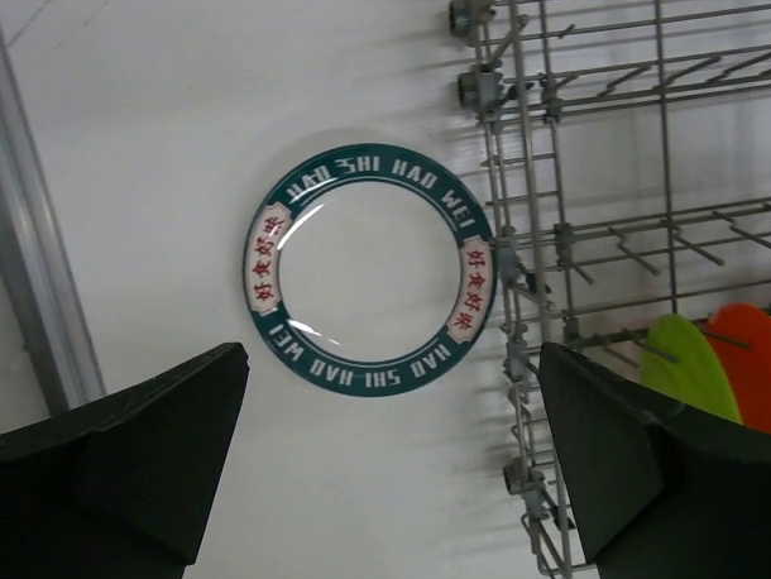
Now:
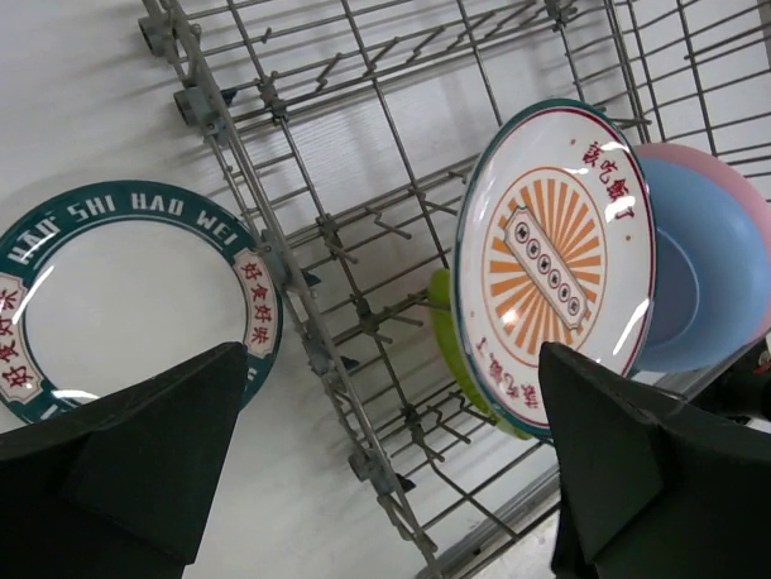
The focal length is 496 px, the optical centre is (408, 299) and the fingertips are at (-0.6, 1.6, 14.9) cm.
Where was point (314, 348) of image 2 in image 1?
[517, 352]
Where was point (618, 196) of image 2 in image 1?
out of view
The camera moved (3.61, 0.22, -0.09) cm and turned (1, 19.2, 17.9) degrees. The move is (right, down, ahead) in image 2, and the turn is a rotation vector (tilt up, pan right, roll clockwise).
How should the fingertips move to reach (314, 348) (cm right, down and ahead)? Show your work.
In image 1: (517, 352)
Lens distortion: small
Without the rotation = (517, 352) rotated by (-1, -19.2, -17.9) degrees = (364, 350)
Shift in x = 364 - 314 = 50 px
Pixels from centre = 364 - 408 = -44 px
Depth = (focal length * move right - pixels from centre * move ahead) / shift = (496 * 3.61 - (-44) * (-0.09)) / 50 = (1790.56 - 3.96) / 50 = 1786.6 / 50 = 35.7 cm
Right of the camera = (x - centre x) * depth / focal length = (314 - 408) * 35.7 / 496 = -6.8 cm
Down from the camera = (y - centre y) * depth / focal length = (348 - 299) * 35.7 / 496 = 3.5 cm
Offset = (right, down, depth) - fingertips = (-6.8, 3.5, 35.7) - (-0.6, 1.6, 14.9) = (-6.2, 1.9, 20.8) cm
Would the fingertips close on that exact spot? no
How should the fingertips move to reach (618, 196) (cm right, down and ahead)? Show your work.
In image 1: out of view, so can't triangulate
Depth ~ 31.1 cm
Right of the camera = (x - centre x) * depth / focal length = (618 - 408) * 31.1 / 496 = 13.2 cm
Down from the camera = (y - centre y) * depth / focal length = (196 - 299) * 31.1 / 496 = -6.5 cm
Offset = (right, down, depth) - fingertips = (13.2, -6.5, 31.1) - (-0.6, 1.6, 14.9) = (13.8, -8.1, 16.2) cm
Would the fingertips close on that exact spot? no
